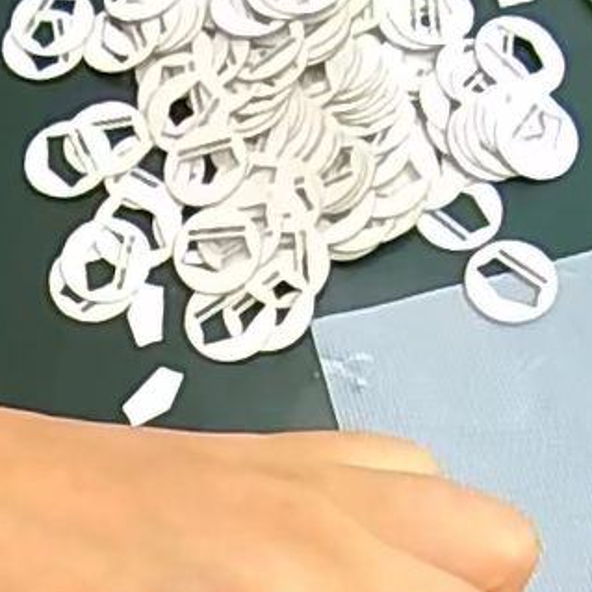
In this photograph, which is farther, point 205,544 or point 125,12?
point 125,12

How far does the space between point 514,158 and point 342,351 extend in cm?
5.6

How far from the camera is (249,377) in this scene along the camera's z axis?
220 millimetres

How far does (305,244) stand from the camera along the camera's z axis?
226 mm

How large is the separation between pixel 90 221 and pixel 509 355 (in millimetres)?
89

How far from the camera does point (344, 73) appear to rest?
240 mm

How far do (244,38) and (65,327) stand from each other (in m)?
0.073

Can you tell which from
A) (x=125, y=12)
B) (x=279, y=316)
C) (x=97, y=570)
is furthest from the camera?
(x=125, y=12)

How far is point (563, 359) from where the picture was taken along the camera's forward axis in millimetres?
219

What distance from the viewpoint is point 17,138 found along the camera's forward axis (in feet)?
0.794

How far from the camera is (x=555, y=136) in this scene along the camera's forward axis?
0.240m

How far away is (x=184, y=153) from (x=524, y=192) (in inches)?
2.81

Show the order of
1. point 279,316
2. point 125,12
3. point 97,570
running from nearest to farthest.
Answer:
point 97,570
point 279,316
point 125,12

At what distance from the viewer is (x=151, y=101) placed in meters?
0.242

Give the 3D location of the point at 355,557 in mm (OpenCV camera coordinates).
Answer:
(9, 38, 158)

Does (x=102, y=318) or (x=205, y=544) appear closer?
(x=205, y=544)

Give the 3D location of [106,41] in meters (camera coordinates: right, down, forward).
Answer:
(-0.041, -0.055, 0.250)

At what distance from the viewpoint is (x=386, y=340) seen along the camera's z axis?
221 mm

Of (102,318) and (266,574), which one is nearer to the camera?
(266,574)

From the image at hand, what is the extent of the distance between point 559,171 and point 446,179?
0.024m

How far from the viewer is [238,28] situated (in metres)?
0.245

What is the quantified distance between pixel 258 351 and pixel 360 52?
0.069 metres

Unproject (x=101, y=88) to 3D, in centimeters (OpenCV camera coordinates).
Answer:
(-4.2, -4.4, 24.5)
